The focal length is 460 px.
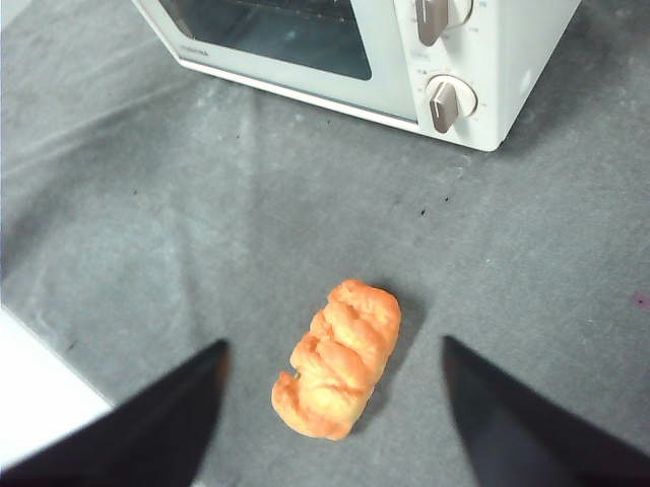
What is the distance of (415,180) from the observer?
0.39 m

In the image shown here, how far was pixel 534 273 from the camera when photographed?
12.68 inches

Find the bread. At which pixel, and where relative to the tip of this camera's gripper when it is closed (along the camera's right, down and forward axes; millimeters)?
[338, 357], offset (3, 45, 172)

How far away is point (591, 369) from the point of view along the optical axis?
28.5cm

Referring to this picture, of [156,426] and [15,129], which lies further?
[15,129]

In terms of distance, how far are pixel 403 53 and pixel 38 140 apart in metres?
0.50

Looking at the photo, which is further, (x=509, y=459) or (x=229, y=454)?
(x=229, y=454)

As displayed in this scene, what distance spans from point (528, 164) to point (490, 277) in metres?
0.10

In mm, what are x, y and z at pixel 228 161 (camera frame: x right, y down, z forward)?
(-106, -81, 462)

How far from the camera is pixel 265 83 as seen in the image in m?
0.45

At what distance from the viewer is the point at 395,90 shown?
34.1 cm

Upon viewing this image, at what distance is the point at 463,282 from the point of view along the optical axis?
0.34 meters

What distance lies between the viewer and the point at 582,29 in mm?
405

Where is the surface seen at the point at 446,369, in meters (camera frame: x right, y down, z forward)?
(0.029, 0.033, 0.119)

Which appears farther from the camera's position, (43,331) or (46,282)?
(46,282)

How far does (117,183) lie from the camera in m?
0.50

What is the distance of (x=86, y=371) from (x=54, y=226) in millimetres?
183

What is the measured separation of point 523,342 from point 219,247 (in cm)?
26.3
